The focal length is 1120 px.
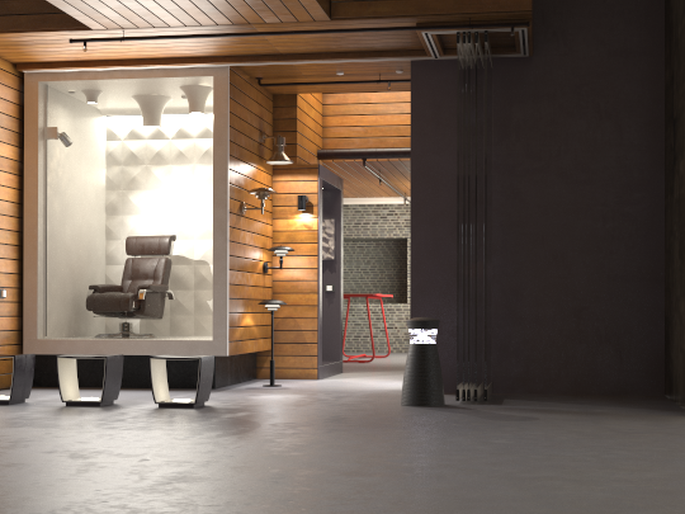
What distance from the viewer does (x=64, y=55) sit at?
10.4 m

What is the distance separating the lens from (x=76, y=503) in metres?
4.36

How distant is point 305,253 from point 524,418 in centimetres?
476

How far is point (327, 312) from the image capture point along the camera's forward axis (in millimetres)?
13302

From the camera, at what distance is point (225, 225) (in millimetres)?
10448

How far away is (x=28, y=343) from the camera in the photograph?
10742 millimetres

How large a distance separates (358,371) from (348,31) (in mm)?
5624

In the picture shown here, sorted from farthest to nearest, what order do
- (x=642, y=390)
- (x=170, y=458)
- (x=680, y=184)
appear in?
(x=642, y=390)
(x=680, y=184)
(x=170, y=458)

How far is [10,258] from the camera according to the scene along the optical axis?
1062cm

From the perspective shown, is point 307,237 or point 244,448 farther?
point 307,237

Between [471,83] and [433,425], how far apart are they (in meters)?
3.23

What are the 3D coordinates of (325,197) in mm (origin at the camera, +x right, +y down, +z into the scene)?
(-201, -703, 13371)

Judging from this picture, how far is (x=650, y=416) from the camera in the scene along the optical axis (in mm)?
7860

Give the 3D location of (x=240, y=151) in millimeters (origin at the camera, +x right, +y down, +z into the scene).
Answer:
(-982, -1011, 10901)

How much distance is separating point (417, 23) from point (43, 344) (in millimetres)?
4667

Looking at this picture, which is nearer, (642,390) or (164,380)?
(164,380)

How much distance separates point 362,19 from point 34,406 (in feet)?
13.0

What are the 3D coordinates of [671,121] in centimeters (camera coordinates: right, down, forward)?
(275, -113, 938)

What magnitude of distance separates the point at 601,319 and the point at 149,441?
16.2 ft

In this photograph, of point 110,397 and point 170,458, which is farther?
point 110,397

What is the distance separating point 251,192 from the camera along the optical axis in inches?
432

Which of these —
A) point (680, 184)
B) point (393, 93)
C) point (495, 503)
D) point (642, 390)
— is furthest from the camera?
point (393, 93)

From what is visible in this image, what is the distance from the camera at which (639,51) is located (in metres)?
10.00
